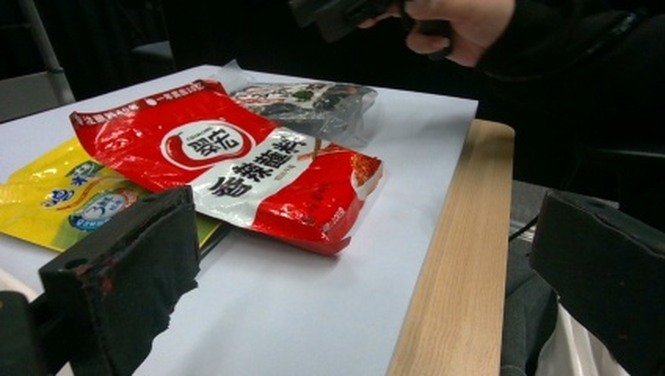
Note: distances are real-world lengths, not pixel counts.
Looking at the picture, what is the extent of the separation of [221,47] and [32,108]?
3.109ft

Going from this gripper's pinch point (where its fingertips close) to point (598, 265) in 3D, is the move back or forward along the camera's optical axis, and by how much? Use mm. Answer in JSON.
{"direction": "back", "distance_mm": 41}

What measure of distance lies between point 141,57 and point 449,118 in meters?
1.719

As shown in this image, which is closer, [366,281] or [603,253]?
[603,253]

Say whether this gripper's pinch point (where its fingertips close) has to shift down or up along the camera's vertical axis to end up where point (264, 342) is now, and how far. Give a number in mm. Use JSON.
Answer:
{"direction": "down", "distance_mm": 71}

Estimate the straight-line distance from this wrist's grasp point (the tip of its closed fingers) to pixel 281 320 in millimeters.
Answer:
100

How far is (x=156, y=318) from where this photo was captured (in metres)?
0.069

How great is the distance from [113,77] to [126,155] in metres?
2.053

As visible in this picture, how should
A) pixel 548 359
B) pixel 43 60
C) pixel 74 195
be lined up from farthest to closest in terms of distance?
pixel 43 60, pixel 74 195, pixel 548 359

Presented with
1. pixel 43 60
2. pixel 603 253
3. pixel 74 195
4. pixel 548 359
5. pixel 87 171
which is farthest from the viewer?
pixel 43 60

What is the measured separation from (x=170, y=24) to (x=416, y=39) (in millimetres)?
1218

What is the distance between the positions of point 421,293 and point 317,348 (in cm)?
8.5

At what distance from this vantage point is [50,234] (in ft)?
0.716

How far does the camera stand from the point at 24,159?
0.327 m

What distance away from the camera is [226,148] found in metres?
0.285

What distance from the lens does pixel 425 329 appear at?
0.198 meters

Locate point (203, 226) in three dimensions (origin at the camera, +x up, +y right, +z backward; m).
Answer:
(-0.025, -0.083, -0.221)

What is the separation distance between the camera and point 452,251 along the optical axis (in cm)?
25.6

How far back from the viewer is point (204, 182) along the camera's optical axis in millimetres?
243

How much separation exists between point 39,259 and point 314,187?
18.2 centimetres

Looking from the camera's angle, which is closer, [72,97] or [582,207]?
[582,207]

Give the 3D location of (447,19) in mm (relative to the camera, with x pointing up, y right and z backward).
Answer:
(139, 97, -279)

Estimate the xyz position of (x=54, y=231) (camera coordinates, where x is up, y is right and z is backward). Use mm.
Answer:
(-28, -180, -219)

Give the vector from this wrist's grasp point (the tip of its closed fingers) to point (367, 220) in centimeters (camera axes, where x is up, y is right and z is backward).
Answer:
(-1.8, 1.7, -14.1)

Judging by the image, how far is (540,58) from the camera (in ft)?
0.967

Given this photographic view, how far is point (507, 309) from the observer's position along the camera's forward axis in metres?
0.222

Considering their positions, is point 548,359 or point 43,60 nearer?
point 548,359
